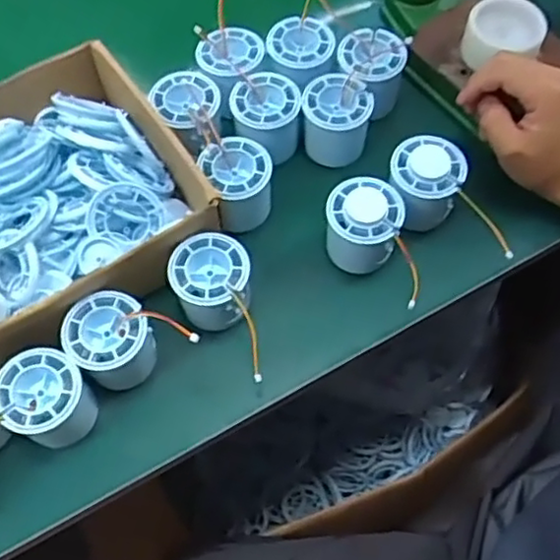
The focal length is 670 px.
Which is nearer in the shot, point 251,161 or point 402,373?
point 251,161

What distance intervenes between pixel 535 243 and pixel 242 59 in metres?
0.28

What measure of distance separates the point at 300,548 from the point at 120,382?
0.29 m

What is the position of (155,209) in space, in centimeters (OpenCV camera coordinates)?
(-9.2, -5.2, 49.7)

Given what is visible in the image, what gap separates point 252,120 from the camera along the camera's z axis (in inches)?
20.48

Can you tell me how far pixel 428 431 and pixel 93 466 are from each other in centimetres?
50.7

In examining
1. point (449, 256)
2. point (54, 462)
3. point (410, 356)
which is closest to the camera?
point (54, 462)

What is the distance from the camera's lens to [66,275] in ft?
1.60

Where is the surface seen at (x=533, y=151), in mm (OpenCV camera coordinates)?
(183, -93, 482)

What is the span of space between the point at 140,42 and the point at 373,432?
759 millimetres

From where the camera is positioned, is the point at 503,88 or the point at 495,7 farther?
the point at 495,7

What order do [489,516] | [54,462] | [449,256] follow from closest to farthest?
1. [54,462]
2. [449,256]
3. [489,516]

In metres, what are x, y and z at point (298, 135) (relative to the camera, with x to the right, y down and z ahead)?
(0.015, -0.115, 0.537)

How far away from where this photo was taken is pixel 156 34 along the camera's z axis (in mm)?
1146

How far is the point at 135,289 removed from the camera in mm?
473

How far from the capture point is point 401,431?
0.85m

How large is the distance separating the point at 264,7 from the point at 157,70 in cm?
23.3

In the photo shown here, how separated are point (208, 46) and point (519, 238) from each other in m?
0.29

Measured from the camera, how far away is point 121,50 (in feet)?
3.74

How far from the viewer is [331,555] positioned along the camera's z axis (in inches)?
24.80

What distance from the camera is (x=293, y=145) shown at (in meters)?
0.54

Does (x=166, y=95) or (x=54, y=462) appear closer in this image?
(x=54, y=462)

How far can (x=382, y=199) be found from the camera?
1.578 ft
